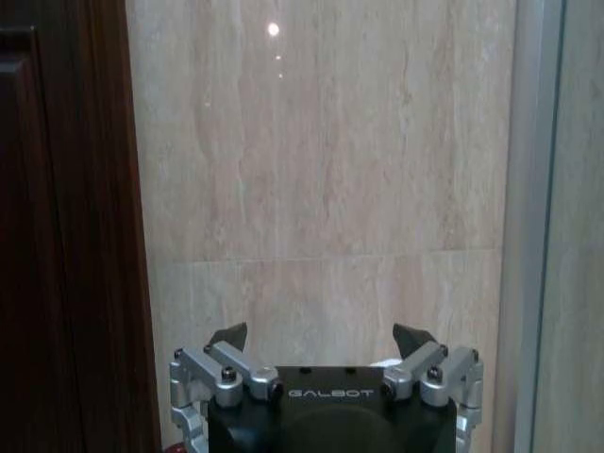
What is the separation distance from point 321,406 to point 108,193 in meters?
0.383

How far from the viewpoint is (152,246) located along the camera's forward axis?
1.365ft

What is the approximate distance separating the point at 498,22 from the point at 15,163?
2.468ft

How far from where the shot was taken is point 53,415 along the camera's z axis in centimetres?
54.9

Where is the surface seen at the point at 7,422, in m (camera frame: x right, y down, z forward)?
(-0.541, 0.260, 0.549)

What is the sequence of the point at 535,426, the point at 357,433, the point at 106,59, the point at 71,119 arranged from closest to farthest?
1. the point at 357,433
2. the point at 106,59
3. the point at 535,426
4. the point at 71,119

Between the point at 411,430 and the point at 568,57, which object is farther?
the point at 568,57

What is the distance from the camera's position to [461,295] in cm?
44.1

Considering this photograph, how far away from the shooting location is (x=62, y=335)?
0.531m

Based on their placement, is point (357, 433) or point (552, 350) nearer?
point (357, 433)

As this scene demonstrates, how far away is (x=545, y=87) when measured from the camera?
0.378 meters

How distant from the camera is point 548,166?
15.35 inches

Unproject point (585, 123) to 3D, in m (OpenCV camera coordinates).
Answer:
(0.381, -0.110, 0.408)

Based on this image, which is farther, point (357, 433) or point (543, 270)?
point (543, 270)

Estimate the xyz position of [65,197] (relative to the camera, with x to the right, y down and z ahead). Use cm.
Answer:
(-40.0, -4.3, 50.1)

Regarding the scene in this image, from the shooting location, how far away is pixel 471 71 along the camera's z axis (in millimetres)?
409

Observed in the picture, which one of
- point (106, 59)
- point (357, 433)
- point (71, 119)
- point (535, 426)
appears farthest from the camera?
point (71, 119)

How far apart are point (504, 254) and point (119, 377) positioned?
1.814 ft

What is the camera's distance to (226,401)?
0.117 metres

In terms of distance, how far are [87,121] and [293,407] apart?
406 mm

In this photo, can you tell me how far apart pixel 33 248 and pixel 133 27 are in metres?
0.349

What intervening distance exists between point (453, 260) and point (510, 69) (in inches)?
8.28

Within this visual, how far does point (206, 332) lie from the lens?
433 millimetres
